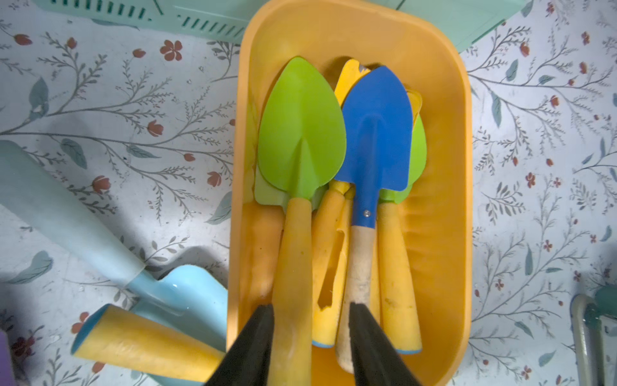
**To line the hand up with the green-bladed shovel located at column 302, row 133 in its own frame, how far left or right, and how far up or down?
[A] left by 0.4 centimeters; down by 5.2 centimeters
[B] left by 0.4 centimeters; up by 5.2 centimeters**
B

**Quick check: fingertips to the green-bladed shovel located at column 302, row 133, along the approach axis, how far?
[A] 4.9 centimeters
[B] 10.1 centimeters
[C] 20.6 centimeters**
B

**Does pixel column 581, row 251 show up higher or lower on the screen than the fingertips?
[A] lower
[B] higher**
B

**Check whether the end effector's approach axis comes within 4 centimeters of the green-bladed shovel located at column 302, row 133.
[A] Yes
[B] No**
B

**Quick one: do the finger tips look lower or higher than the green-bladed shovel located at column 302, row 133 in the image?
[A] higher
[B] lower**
B

